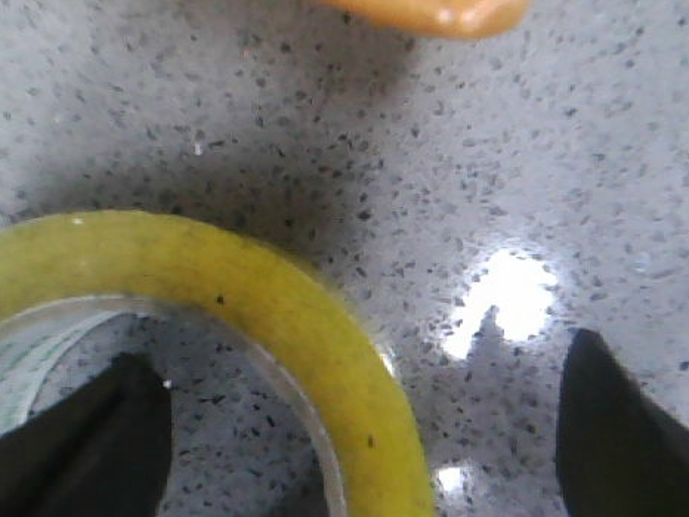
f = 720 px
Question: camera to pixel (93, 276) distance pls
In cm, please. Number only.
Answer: 12.9

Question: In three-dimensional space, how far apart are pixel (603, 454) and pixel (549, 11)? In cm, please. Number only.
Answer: 11.5

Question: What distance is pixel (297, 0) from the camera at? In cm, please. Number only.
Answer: 17.8

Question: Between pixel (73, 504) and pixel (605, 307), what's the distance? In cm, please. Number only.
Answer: 12.9

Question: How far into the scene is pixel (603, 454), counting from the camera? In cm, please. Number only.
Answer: 10.2

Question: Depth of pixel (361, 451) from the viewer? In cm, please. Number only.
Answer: 12.5

